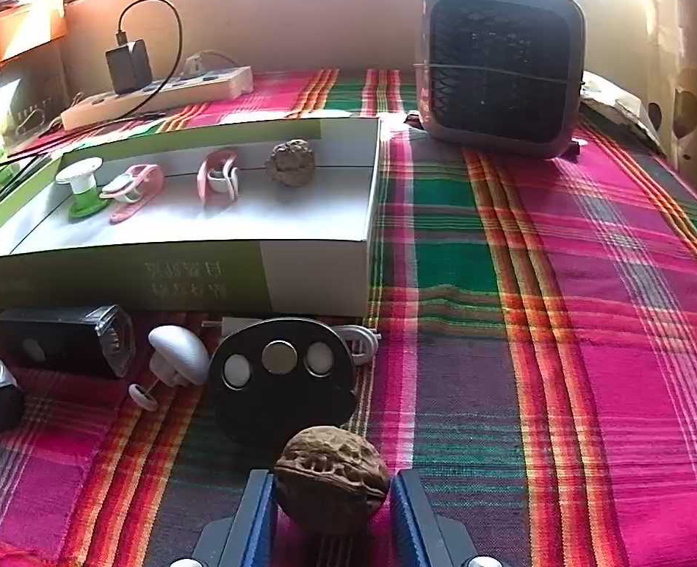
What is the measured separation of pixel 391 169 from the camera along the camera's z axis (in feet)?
0.948

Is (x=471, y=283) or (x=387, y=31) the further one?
(x=387, y=31)

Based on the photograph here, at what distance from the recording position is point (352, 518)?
10.1 cm

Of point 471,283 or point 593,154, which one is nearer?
point 471,283

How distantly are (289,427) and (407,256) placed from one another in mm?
108

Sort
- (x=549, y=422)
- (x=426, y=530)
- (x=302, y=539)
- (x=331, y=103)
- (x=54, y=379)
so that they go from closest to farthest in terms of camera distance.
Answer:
(x=426, y=530) < (x=302, y=539) < (x=549, y=422) < (x=54, y=379) < (x=331, y=103)

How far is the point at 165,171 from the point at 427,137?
0.192 metres

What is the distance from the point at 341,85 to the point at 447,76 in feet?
0.766

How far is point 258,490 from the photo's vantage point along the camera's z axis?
9.7 centimetres

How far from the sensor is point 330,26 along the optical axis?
55.0cm

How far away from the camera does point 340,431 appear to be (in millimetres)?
114

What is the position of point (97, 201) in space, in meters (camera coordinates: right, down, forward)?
(-0.168, -0.063, 0.271)

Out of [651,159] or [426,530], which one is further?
[651,159]

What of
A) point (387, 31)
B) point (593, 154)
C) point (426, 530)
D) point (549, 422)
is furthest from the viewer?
point (387, 31)

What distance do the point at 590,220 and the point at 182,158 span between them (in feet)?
0.865

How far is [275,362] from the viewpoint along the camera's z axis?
0.129 meters

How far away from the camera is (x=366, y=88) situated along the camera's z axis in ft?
1.560

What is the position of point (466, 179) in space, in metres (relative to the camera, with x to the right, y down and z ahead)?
(0.074, -0.067, 0.276)

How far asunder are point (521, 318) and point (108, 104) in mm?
533

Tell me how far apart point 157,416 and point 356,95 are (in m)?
0.399

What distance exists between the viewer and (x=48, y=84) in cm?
55.6

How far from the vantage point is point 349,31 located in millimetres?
551

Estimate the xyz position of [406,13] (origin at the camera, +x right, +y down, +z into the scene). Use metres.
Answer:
(0.079, -0.365, 0.525)
